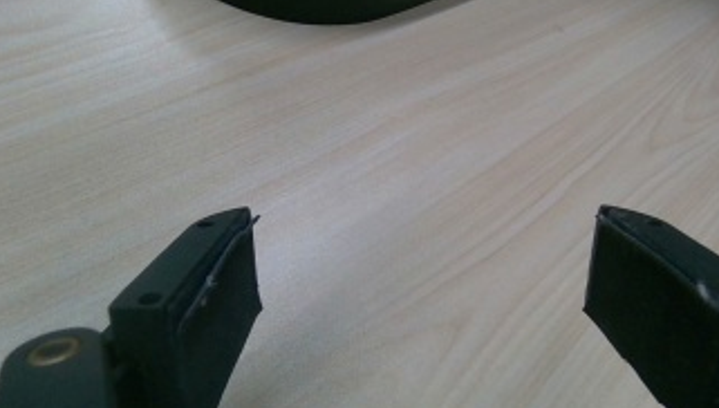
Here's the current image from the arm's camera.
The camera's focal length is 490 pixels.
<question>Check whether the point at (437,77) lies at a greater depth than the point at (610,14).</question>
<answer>No</answer>
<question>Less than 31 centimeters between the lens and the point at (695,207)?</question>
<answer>Yes</answer>
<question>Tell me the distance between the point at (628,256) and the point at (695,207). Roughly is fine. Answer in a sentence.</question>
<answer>The Euclidean distance from the point at (628,256) to the point at (695,207) measures 16 centimeters.</answer>
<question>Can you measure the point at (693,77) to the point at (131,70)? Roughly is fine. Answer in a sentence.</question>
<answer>A straight line from the point at (693,77) to the point at (131,70) would be 29 centimeters long.</answer>
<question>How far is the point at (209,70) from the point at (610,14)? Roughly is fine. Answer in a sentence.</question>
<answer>As the crow flies, the point at (209,70) to the point at (610,14) is 23 centimeters.</answer>
